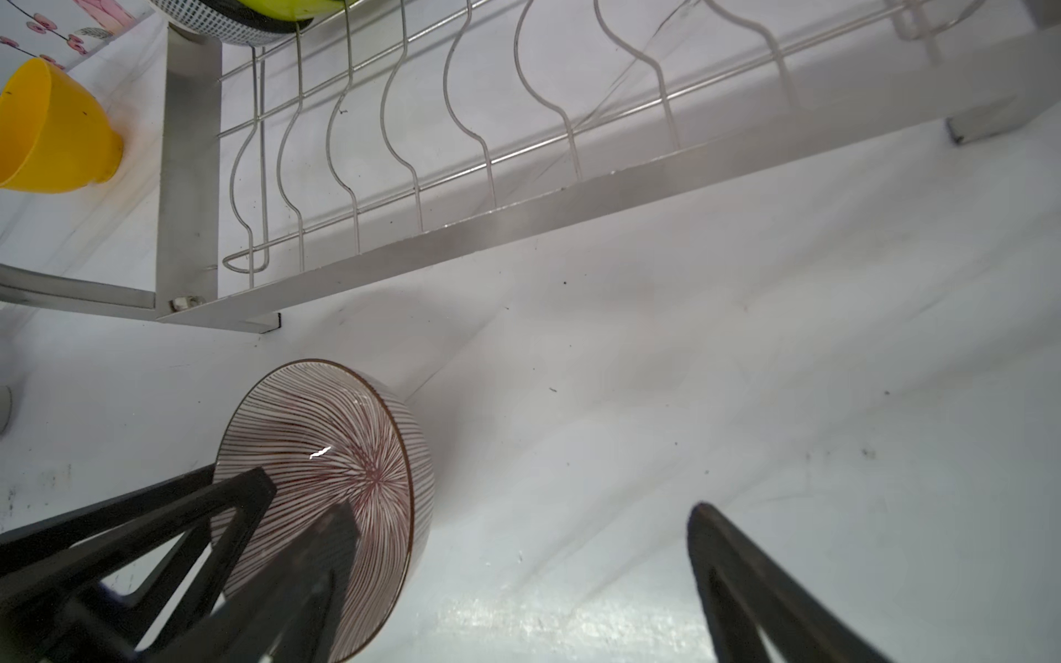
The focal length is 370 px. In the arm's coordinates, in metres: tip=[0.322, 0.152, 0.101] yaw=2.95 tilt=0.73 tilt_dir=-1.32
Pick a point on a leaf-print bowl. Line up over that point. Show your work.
Leaf-print bowl: at (322, 426)
Where the gripper would land: (580, 460)
Gap right in the image: about -0.128 m
Gap up in the image: about 0.014 m
Image right, in the arm's axes = (cos(yaw), sin(yaw)) = (cos(2.95), sin(2.95)) = (-0.982, 0.190)
Image up, in the arm's axes = (-sin(yaw), cos(yaw)) = (-0.190, -0.982)
Move = gap right * image right + gap up * image up = -0.128 * (-0.982, 0.190) + 0.014 * (-0.190, -0.982) = (0.123, -0.038) m
Goal = tip + move = (0.322, 0.152) + (0.123, -0.038) = (0.445, 0.114) m
Length of the move = sqrt(0.123^2 + (-0.038)^2) = 0.129 m
Already lined up (within 0.02 m)? 0.129 >= 0.02, so no
